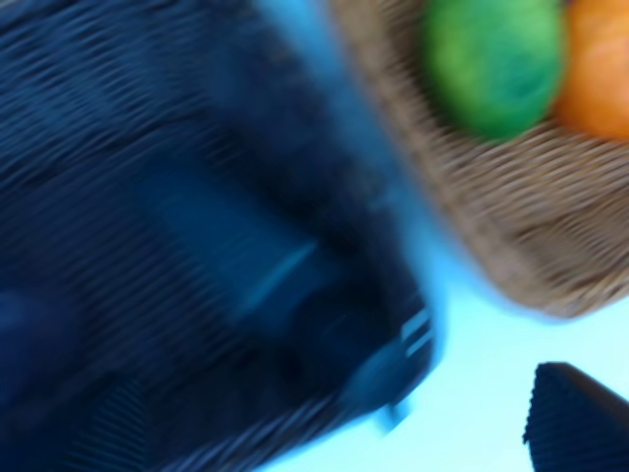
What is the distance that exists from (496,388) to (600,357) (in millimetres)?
56

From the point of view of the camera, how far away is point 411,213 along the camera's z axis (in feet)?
1.03

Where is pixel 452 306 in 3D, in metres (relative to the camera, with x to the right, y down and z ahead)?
(0.072, 0.038, 0.307)

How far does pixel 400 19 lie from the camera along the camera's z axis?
1.083 feet

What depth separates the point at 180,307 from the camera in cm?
29.8

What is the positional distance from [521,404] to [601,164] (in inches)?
5.43

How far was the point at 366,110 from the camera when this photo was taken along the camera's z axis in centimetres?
32.1

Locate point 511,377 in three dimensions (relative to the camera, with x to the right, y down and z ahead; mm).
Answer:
(100, 73, 303)

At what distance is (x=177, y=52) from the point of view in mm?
311

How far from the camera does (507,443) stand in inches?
11.64

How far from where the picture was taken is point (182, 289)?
299 millimetres

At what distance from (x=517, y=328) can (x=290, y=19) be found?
0.20m

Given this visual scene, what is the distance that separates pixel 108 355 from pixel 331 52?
0.19 meters

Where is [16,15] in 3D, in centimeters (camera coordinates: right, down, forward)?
(-14.6, -10.7, 29.7)

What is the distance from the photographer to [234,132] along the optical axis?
308 millimetres

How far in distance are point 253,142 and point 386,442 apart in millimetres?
164

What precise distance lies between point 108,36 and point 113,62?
1.3 centimetres

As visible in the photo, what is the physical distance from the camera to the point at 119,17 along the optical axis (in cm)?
30.4
